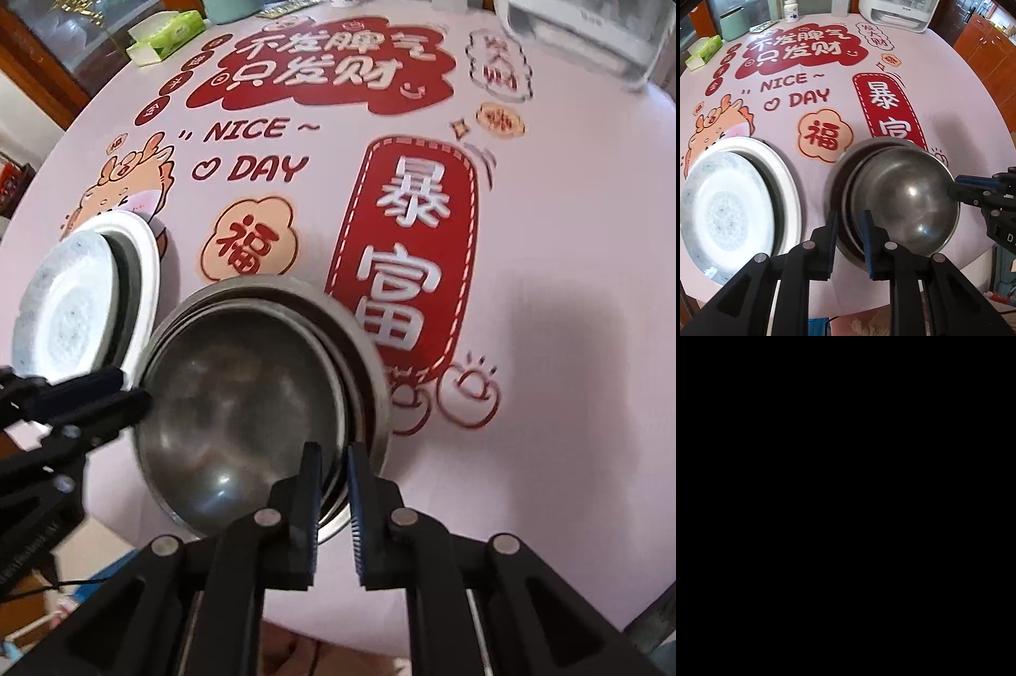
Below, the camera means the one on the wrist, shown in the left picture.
### Along the viewing direction, how far away is the steel bowls @ (249,408)?
Roughly 5.7 inches.

### Less than 1 inch between the lens and the surface at (296,533)? Yes or no?
no

### Report the depth value at the surface at (227,547).
About 2.3 inches.

### Which of the two, the surface at (539,236) or the surface at (90,405), is further from the camera?
The surface at (539,236) is more distant.

